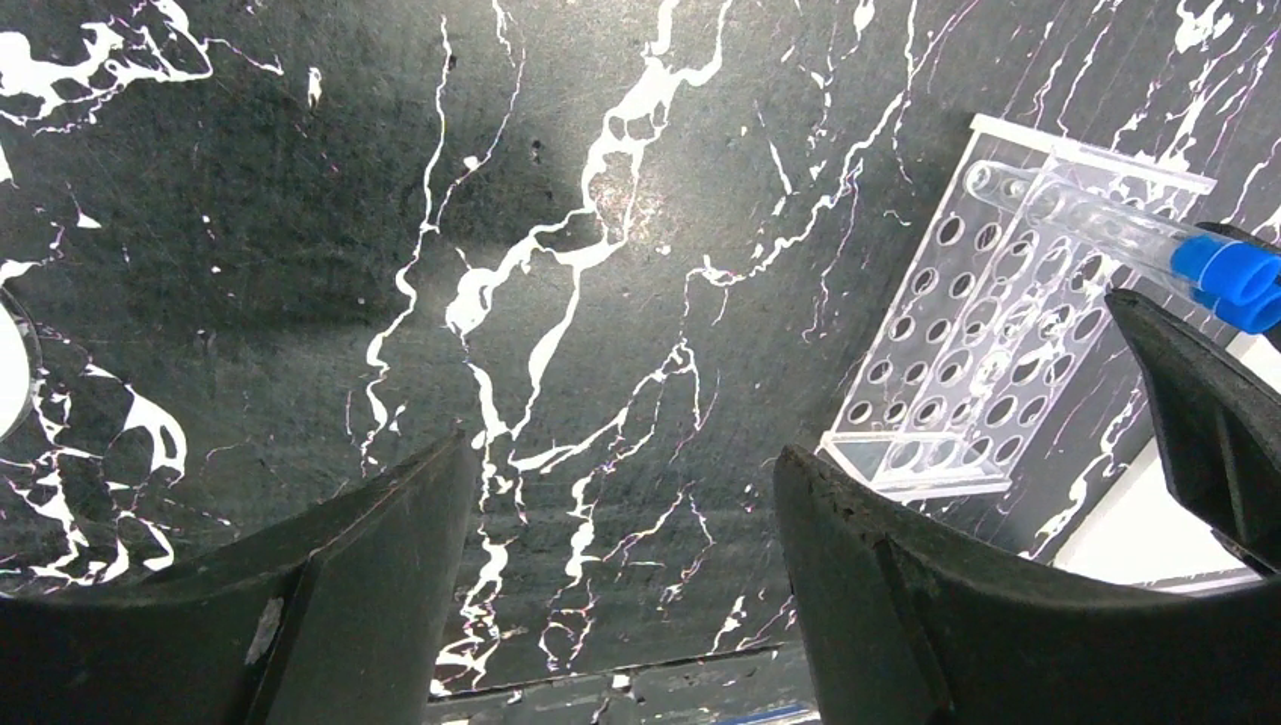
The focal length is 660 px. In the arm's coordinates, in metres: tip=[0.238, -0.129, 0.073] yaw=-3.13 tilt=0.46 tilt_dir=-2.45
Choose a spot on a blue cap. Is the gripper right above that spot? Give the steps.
Blue cap: pixel (1230, 268)
Where the gripper would land: (551, 327)
Gap right in the image: about 0.140 m
Gap up in the image: about 0.035 m
Image right, in the arm's axes = (cos(yaw), sin(yaw)) = (cos(-3.13), sin(-3.13)) = (-1.000, -0.012)
Image up, in the arm's axes = (-sin(yaw), cos(yaw)) = (0.012, -1.000)
Move = gap right * image right + gap up * image up = 0.140 * (-1.000, -0.012) + 0.035 * (0.012, -1.000) = (-0.140, -0.037) m
Goal = tip + move = (0.238, -0.129) + (-0.140, -0.037) = (0.098, -0.166) m
Length of the move = sqrt((-0.140)^2 + (-0.037)^2) = 0.145 m
Lined up (within 0.02 m)? 0.145 >= 0.02, so no
